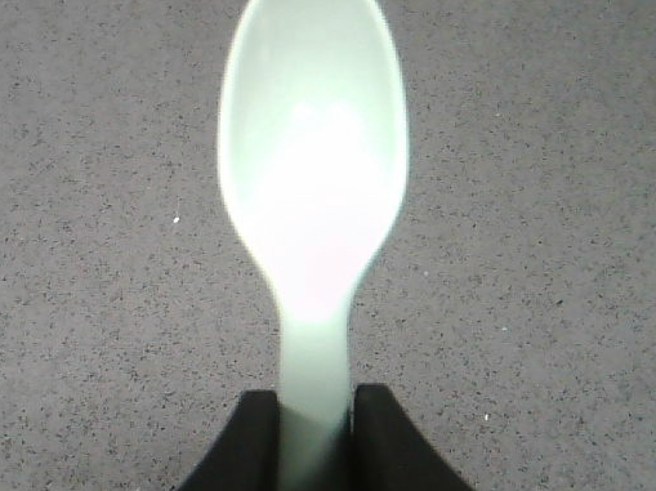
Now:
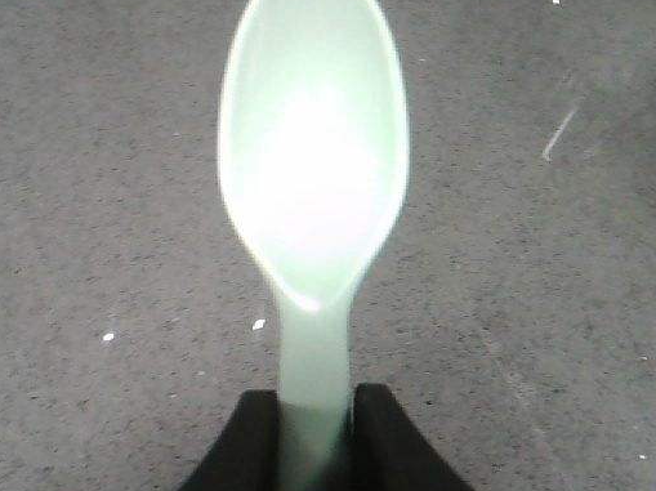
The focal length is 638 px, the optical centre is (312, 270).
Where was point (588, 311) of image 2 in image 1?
out of view
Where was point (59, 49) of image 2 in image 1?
[440, 7]
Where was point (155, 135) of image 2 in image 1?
[515, 104]
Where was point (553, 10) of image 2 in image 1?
out of view
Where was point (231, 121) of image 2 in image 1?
moved
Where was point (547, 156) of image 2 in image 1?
out of view
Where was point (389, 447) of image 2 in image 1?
on the gripper
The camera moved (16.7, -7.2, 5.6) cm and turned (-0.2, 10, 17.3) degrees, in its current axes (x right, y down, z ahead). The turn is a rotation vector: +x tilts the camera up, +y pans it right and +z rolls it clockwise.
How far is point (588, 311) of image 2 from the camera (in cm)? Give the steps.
Match in image 1: out of view, so can't triangulate
Estimated depth ≈ 50.7 cm
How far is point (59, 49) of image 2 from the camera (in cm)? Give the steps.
Match in image 1: (440, 7)
Lens distortion: small
Without the rotation = (440, 7) rotated by (0.2, -10, -17.3) degrees = (246, -3)
Parallax in x = 246 - 59 = 187 px
Pixels from centre = 246 - 312 = -66 px
Depth = (focal length * move right - pixels from centre * move ahead) / parallax = (638 * 16.7 - (-66) * 5.6) / 187 = (10654.6 - (-369.6)) / 187 = 11024.2 / 187 = 59.0 cm
